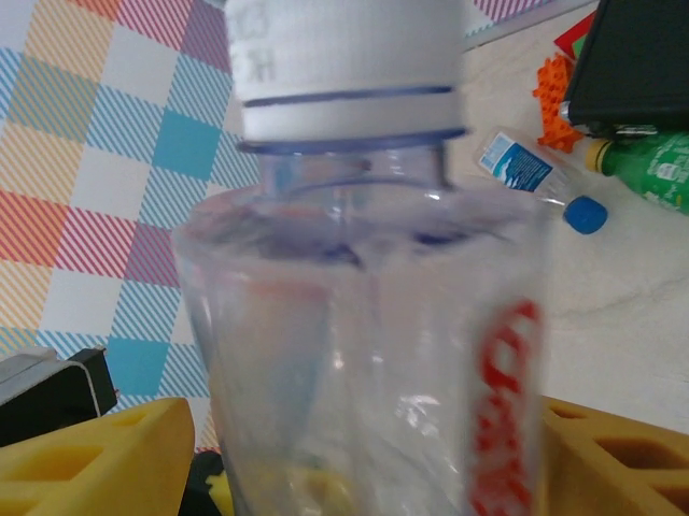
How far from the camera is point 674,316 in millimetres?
341

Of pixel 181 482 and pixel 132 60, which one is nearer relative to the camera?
pixel 181 482

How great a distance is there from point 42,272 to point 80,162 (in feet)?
0.513

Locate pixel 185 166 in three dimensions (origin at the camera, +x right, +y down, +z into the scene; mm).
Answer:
(-236, -143, 647)

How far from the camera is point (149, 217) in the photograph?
2.055 ft

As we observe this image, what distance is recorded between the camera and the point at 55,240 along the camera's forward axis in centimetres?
56.6

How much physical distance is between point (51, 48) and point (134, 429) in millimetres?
651

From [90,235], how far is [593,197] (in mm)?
624

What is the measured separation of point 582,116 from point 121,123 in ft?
1.884

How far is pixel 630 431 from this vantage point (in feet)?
0.232

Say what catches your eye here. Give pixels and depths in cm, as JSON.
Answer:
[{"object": "green bottle", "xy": [646, 161], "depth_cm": 32.6}, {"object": "orange toy", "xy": [554, 86], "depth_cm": 45.3}, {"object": "blue-labelled bottle", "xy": [533, 177], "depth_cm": 41.0}]

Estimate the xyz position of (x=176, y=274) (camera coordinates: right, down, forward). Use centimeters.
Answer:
(-25.4, 2.4, 65.5)

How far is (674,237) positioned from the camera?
35.2 cm

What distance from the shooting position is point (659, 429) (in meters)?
0.071

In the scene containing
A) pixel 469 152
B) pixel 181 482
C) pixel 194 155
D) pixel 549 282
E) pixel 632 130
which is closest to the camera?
pixel 181 482

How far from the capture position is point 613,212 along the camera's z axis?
39.6 centimetres

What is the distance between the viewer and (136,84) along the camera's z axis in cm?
59.9

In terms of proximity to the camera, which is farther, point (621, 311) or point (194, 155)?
point (194, 155)
